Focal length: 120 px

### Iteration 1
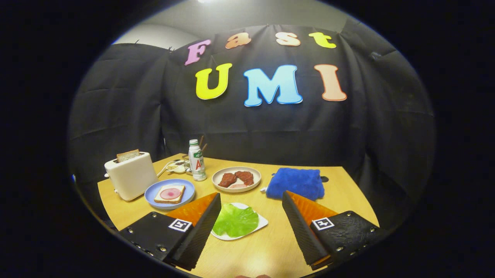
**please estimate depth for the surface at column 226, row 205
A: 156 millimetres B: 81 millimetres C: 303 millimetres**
C


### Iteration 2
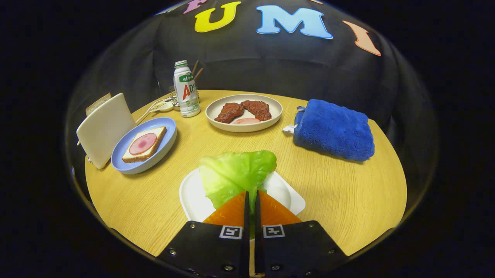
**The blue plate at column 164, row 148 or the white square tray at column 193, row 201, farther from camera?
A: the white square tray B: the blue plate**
B

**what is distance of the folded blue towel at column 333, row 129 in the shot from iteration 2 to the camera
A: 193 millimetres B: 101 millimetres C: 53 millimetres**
A

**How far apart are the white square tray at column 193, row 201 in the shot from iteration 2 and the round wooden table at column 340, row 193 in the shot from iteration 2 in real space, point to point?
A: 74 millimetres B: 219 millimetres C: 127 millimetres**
B

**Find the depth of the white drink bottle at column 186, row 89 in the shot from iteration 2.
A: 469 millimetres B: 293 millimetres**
B

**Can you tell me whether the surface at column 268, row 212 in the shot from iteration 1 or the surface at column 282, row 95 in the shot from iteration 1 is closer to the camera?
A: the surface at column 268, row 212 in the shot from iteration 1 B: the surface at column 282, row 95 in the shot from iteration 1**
A

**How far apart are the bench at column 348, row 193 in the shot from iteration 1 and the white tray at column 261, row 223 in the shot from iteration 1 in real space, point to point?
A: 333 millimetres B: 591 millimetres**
A

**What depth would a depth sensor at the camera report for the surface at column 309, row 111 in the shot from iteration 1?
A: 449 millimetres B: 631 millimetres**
B

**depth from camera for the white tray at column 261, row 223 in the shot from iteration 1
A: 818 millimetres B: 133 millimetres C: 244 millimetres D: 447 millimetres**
C

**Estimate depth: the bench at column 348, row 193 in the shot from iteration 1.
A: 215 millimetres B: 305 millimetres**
B

